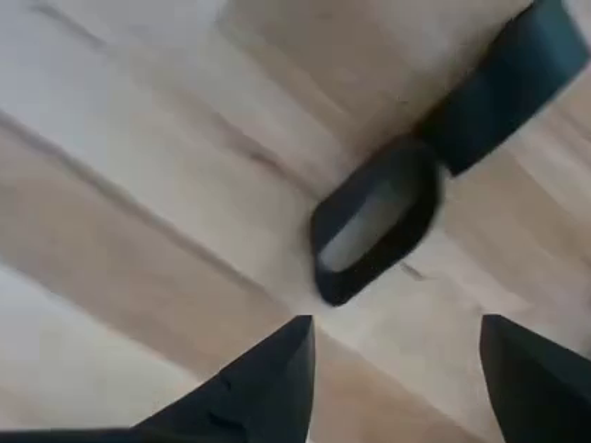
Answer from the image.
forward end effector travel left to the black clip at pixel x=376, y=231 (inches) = 1.6
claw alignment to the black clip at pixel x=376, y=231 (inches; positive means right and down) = (-0.3, -0.4)
